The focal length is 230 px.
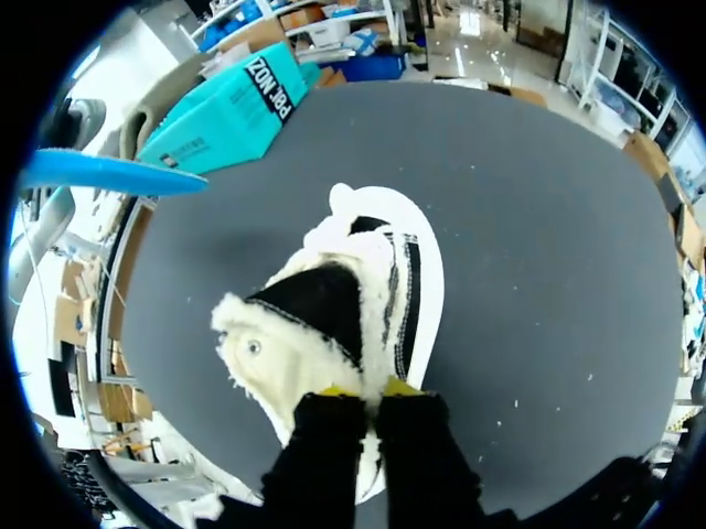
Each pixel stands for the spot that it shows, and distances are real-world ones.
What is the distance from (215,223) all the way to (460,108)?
1.382 ft

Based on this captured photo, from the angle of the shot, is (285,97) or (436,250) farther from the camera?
(285,97)

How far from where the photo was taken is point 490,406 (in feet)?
0.53

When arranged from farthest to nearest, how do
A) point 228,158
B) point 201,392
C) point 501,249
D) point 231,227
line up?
point 228,158
point 231,227
point 201,392
point 501,249

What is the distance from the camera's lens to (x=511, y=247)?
197 millimetres

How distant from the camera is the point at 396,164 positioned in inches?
9.84

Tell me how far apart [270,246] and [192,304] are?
0.517ft

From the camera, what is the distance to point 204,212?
1.020 ft

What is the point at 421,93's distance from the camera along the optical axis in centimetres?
29.1

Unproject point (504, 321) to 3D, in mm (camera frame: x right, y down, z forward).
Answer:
(123, 36, 181)

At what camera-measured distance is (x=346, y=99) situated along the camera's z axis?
1.050 ft

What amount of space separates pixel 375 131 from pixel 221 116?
227 mm

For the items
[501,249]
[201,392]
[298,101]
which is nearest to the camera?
[501,249]

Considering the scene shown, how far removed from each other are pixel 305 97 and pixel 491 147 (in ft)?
1.24

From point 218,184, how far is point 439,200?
1.201 ft

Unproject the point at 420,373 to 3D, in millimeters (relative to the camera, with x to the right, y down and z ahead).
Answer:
(43, 75, 177)

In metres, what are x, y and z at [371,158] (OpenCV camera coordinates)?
(0.004, -0.155, 0.260)

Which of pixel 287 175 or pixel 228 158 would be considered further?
pixel 228 158

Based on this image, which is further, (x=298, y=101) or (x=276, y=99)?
(x=298, y=101)

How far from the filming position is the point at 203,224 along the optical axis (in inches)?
11.88

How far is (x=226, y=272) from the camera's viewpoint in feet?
0.85

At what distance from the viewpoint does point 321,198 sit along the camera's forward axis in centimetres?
25.7

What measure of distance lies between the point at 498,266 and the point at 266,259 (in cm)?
24.7
